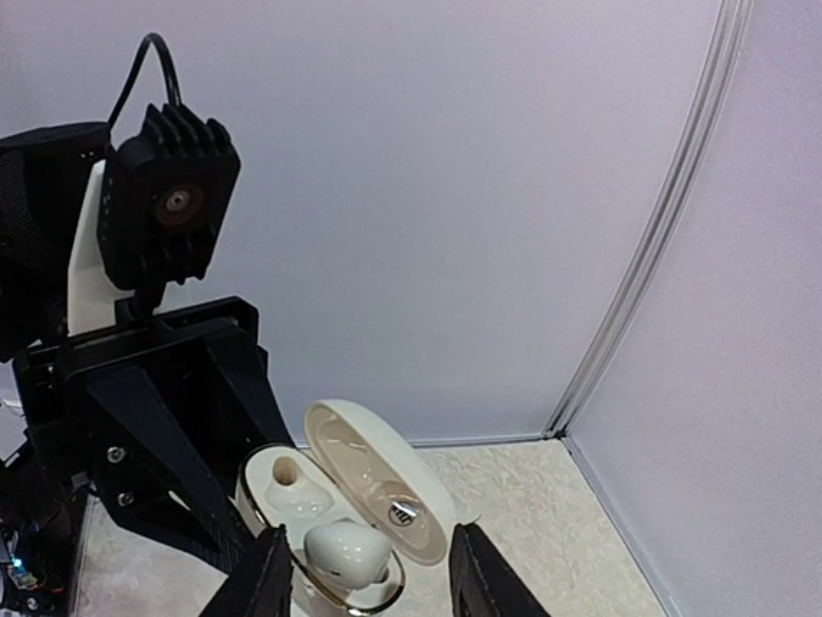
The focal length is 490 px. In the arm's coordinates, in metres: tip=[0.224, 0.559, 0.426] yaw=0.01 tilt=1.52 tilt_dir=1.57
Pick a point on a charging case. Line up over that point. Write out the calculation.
Charging case: at (364, 476)
Where the gripper would land: (365, 559)
Gap right in the picture ≈ 0.000 m
Gap up in the picture ≈ 0.025 m
Picture right, in the arm's axes = (cos(yaw), sin(yaw)) = (cos(0.01), sin(0.01)) = (1.000, 0.010)
Picture up, in the arm's axes = (-sin(yaw), cos(yaw)) = (-0.010, 1.000)
Move = gap right · picture right + gap up · picture up = 0.000 · (1.000, 0.010) + 0.025 · (-0.010, 1.000) = (0.000, 0.025) m
New position = tip + move = (0.224, 0.559) + (0.000, 0.025) = (0.224, 0.584) m
Distance to move = √(0.000² + 0.025²) = 0.025 m
Lined up already (within 0.02 m)? 0.025 ≥ 0.02, so no
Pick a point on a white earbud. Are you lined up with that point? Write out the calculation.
White earbud: at (348, 555)
Where the gripper would land: (365, 559)
Gap right in the picture ≈ -0.004 m
Gap up in the picture ≈ 0.000 m
Picture right, in the arm's axes = (cos(yaw), sin(yaw)) = (cos(0.01), sin(0.01)) = (1.000, 0.010)
Picture up, in the arm's axes = (-sin(yaw), cos(yaw)) = (-0.010, 1.000)
Move = gap right · picture right + gap up · picture up = -0.004 · (1.000, 0.010) + 0.000 · (-0.010, 1.000) = (-0.004, 0.000) m
New position = tip + move = (0.224, 0.559) + (-0.004, 0.000) = (0.220, 0.559) m
Distance to move = √((-0.004)² + 0.000²) = 0.004 m
Lined up (within 0.02 m)? 0.004 < 0.02, so yes
